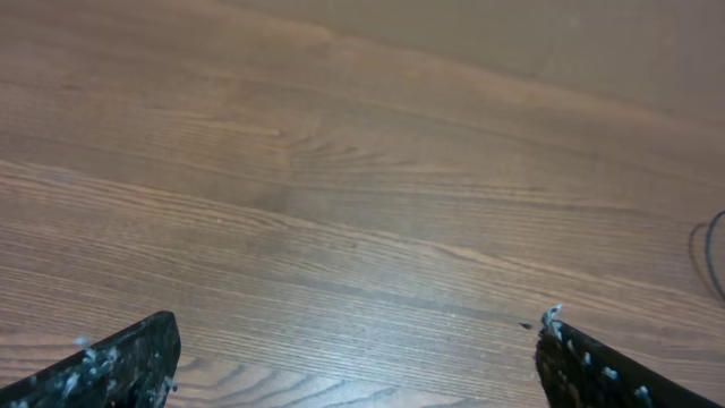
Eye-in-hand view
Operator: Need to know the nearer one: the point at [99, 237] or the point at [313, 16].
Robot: point at [99, 237]
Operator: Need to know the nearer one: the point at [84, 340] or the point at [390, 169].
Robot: point at [84, 340]
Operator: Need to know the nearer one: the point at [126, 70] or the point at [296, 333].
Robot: point at [296, 333]
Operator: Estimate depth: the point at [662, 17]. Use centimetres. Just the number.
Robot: 55.5
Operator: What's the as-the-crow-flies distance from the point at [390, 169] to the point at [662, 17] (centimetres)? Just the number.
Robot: 48.8
